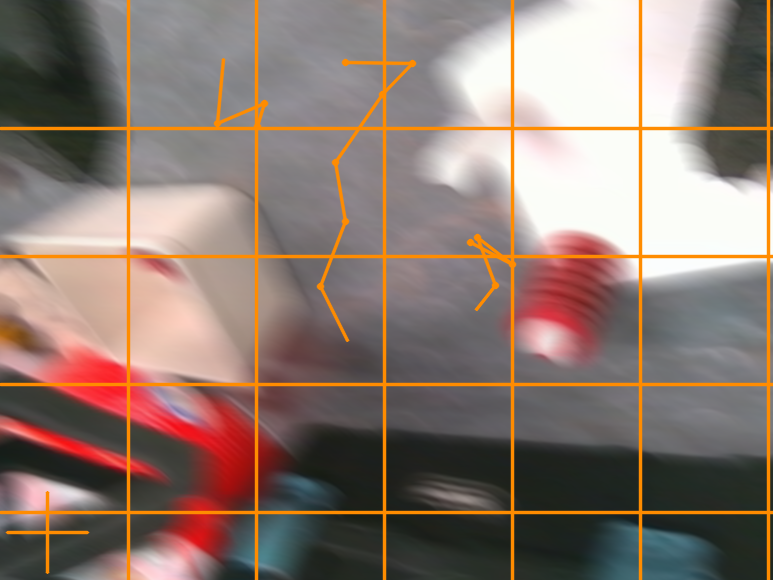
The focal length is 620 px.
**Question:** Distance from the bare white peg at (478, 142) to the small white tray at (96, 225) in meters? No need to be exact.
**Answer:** My estimate is 0.27 meters.

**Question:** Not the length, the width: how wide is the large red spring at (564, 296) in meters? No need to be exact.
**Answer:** 0.03 meters

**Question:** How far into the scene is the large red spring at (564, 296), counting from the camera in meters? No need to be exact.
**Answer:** Somewhere near 0.25 meters.

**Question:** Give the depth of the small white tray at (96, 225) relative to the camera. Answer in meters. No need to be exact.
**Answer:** 0.37 meters from the camera.

